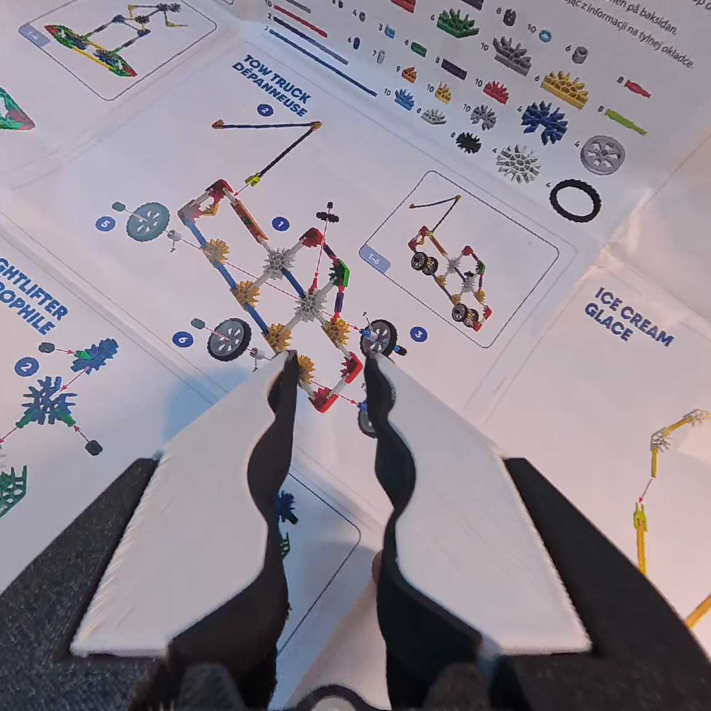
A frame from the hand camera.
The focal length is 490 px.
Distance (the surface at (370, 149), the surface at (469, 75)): 1.8 inches
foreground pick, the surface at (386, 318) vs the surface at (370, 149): The surface at (386, 318)
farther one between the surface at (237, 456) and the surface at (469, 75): The surface at (469, 75)
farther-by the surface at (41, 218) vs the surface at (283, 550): 1.4 inches
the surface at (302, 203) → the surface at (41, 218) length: 3.8 inches
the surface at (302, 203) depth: 8.2 inches
